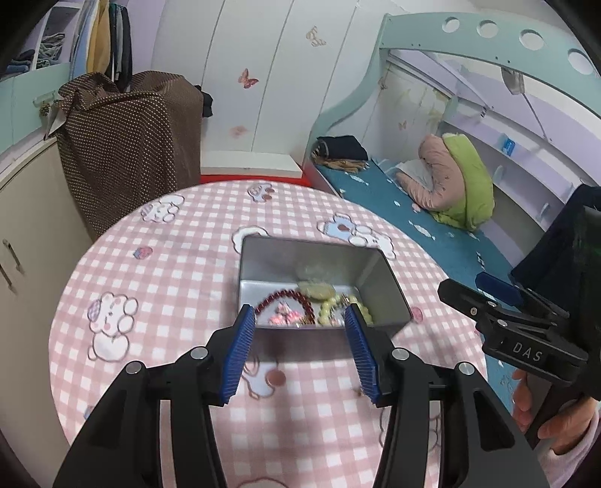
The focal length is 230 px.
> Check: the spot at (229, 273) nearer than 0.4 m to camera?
yes
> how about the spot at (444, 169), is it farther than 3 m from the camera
no
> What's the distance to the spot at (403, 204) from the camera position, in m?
about 1.288 m
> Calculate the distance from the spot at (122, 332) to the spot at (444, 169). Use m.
about 1.586 m
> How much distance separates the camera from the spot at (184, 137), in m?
about 0.760 m
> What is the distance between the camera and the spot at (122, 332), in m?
about 0.165 m
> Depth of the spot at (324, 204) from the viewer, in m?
about 0.431 m
